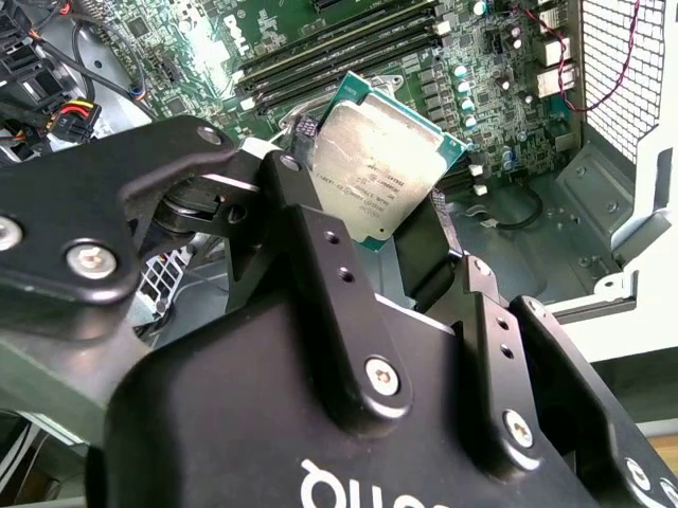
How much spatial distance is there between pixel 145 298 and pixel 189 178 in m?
0.299

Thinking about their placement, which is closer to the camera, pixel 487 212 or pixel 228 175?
pixel 228 175

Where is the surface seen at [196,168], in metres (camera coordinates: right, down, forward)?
(-0.032, -0.019, 0.097)

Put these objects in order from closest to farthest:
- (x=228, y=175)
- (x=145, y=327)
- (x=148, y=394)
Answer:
(x=148, y=394), (x=228, y=175), (x=145, y=327)

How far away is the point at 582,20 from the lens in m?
0.253

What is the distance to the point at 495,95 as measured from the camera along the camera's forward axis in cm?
31.9

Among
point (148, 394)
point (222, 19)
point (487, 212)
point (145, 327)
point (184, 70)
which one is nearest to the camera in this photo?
point (148, 394)

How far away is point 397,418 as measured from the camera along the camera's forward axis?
63 millimetres

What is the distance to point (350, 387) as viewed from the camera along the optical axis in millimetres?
62

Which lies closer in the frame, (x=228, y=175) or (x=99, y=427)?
(x=99, y=427)

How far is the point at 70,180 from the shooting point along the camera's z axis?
70mm

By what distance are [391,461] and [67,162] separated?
0.242 ft

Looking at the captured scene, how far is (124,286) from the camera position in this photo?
6.1 cm

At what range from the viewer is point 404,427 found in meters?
0.069

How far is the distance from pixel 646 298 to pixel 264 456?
0.869 feet

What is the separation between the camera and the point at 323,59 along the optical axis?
304mm

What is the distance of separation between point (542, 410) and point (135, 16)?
34.0cm

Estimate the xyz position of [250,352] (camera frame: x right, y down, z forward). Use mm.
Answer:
(-14, 16, 67)

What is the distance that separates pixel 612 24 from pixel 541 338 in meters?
0.196

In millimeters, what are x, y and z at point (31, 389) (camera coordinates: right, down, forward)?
(-44, 20, 60)

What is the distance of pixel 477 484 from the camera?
68 mm

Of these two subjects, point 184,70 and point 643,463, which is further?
point 184,70

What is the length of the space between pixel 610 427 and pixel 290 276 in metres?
0.078
